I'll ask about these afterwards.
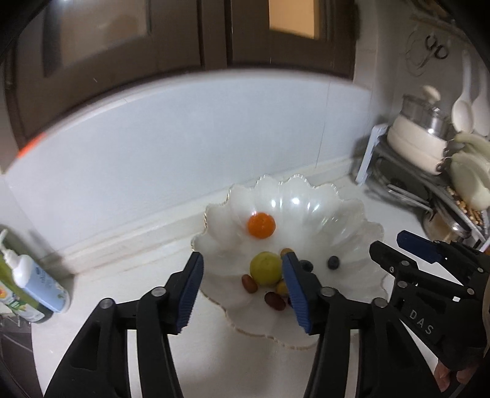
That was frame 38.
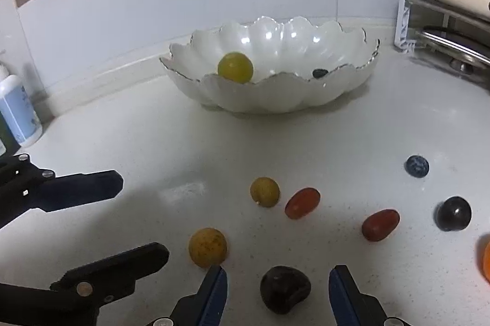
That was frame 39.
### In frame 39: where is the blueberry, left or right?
Right

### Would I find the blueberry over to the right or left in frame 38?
Right

